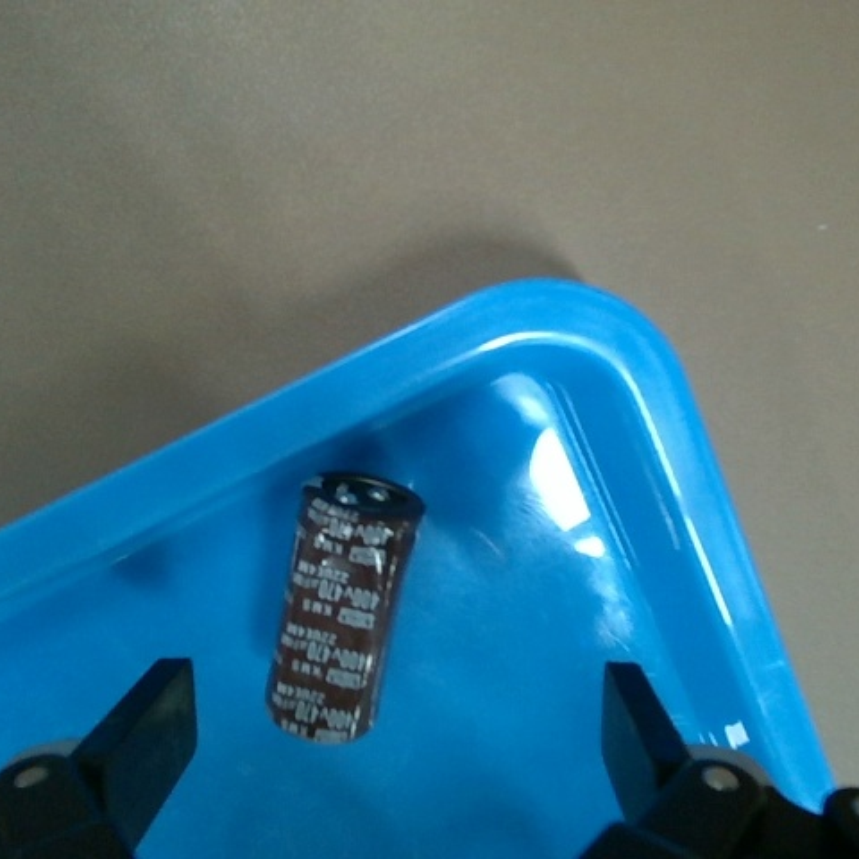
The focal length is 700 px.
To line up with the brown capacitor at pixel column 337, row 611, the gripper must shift left.
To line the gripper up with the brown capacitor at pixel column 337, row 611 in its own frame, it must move 2cm up.
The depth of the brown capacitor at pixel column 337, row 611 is 16cm.
